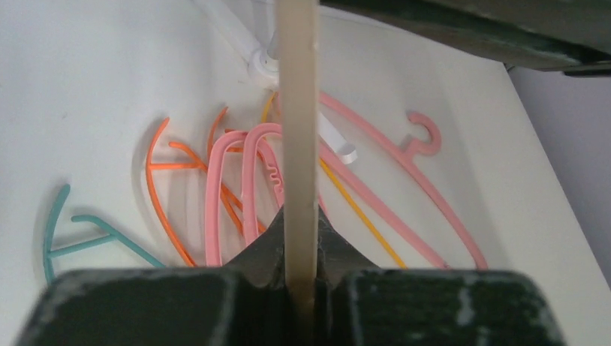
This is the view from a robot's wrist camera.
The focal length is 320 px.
Prompt: How much distance separates the camera from the spot at pixel [378, 92] in m? Reply in plain English.
Response: The depth is 0.573 meters.

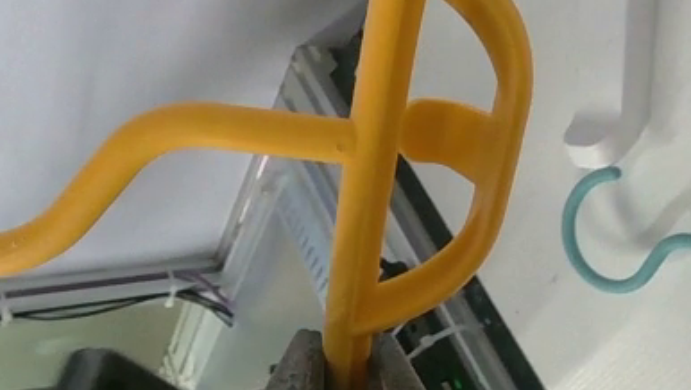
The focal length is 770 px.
Prompt: How much distance separates the camera from the spot at pixel [690, 6] in m? Reply in plain English.
Response: The depth is 0.345 meters.

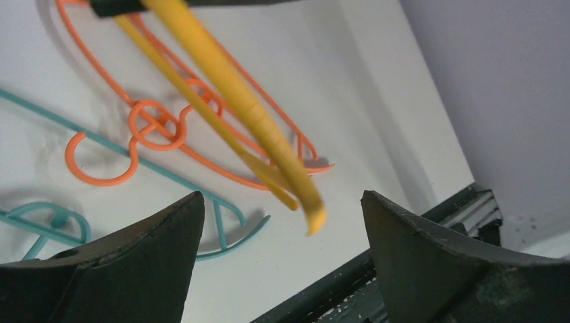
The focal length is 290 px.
Prompt: How much distance separates the camera from the spot at pixel [506, 123] in m? Reply in plain English.
Response: The depth is 0.691 meters.

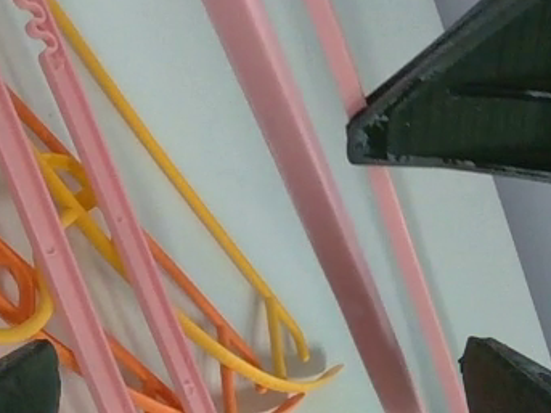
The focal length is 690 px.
Prompt: How much distance separates the camera from the spot at pixel [196, 264] in m? Reply in plain English.
Response: The depth is 0.409 meters.

